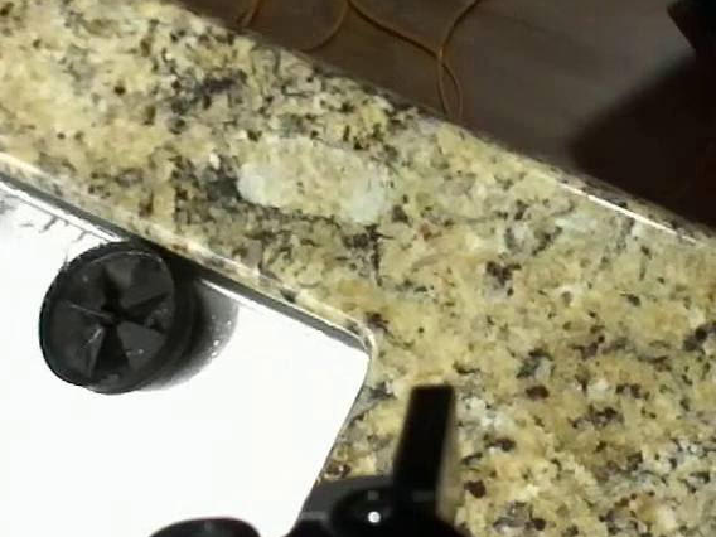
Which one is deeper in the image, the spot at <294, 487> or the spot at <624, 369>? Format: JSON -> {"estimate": "spot at <294, 487>"}
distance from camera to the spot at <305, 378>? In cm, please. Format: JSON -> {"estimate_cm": 53.3}
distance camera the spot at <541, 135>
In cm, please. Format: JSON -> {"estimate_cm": 123.1}
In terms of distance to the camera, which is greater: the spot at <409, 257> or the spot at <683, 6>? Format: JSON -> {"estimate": "spot at <683, 6>"}
